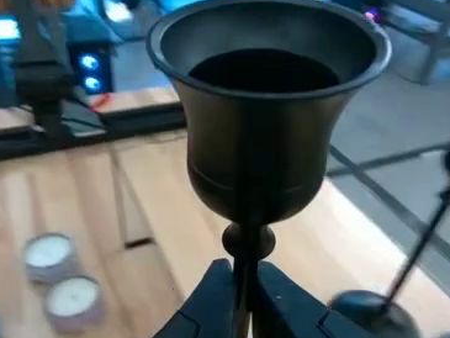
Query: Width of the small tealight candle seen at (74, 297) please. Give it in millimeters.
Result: 57 mm
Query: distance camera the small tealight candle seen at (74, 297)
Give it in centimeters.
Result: 42.9 cm
